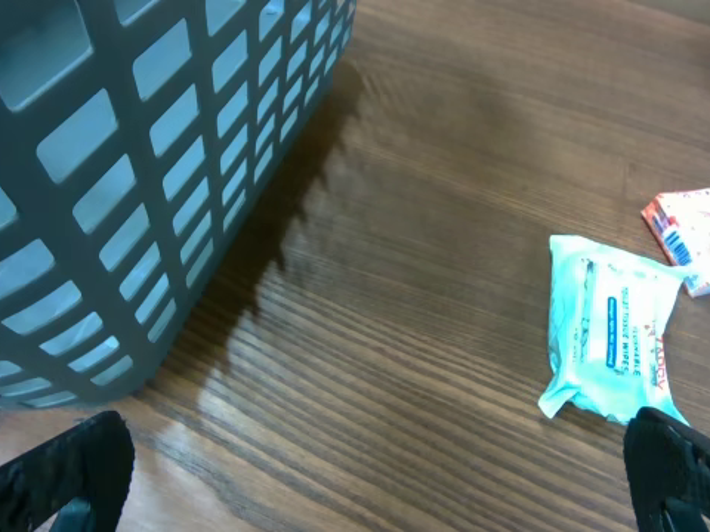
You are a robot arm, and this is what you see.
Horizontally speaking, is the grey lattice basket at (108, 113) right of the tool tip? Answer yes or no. no
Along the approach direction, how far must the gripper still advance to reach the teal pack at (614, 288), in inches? 6.8 inches.
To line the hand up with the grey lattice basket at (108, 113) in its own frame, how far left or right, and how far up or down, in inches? Move the gripper 2.8 inches to the left and 2.1 inches up.
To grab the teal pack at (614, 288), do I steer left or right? That's right.
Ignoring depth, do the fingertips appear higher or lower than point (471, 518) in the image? In the image, the fingertips appear higher than point (471, 518).
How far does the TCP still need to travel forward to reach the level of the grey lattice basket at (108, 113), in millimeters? Around 61 millimeters to go.
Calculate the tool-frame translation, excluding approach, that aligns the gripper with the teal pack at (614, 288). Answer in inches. In gripper coordinates, pointing the fingers straight at the teal pack at (614, 288) calls for a shift of 5.3 inches to the right and 2.4 inches down.
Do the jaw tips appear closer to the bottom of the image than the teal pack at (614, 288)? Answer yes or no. Yes.
